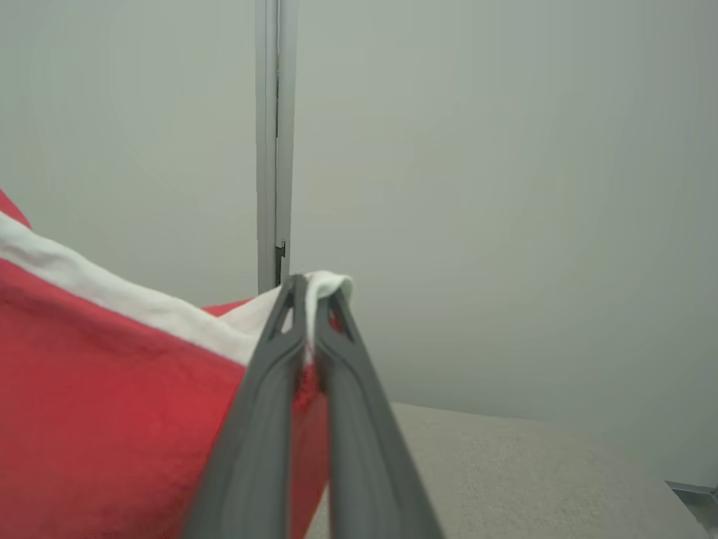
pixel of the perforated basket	perforated basket not found
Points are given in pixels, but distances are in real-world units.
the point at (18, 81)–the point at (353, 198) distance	27.3 inches
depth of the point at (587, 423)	31.0 inches
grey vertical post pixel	(269, 149)
